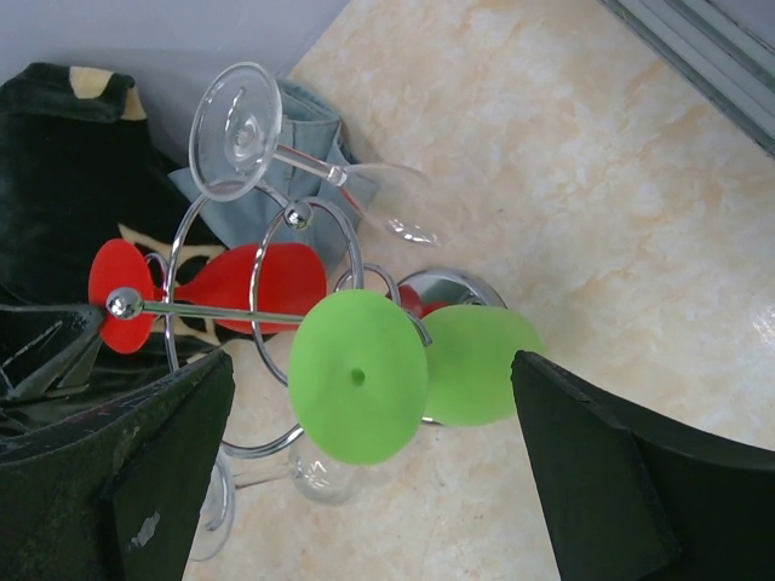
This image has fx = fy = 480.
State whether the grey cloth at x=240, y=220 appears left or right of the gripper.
left

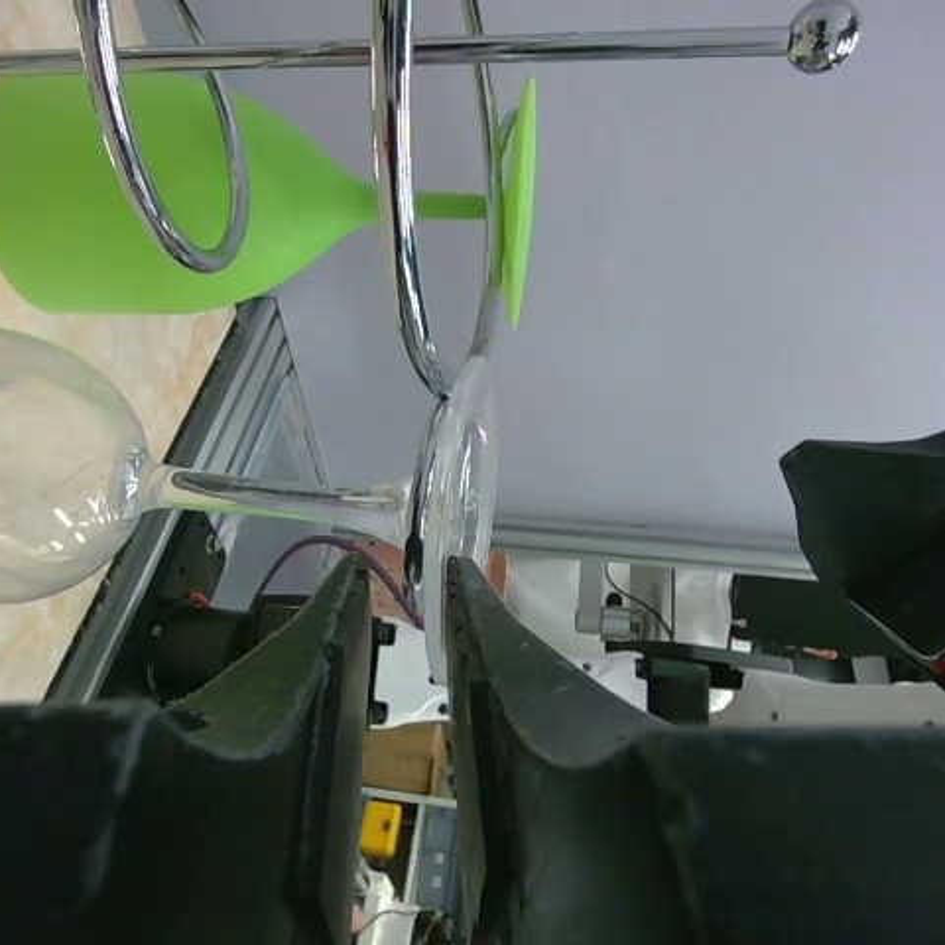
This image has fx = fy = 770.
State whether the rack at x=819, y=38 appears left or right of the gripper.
right

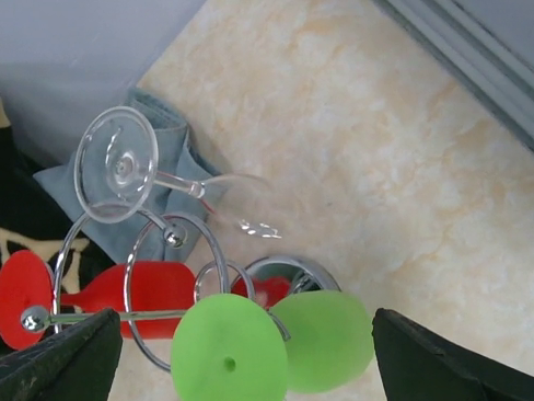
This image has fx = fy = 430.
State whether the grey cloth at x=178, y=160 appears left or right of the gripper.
left

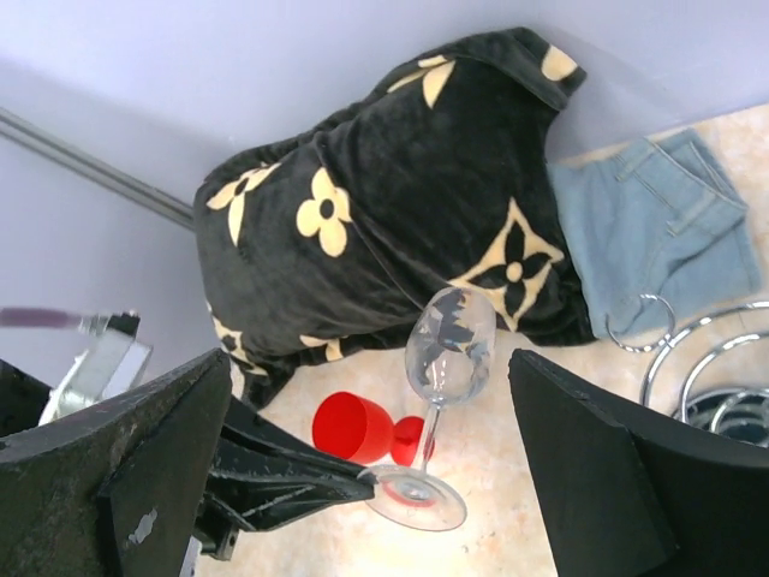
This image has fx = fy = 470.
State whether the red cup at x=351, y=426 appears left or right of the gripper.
left

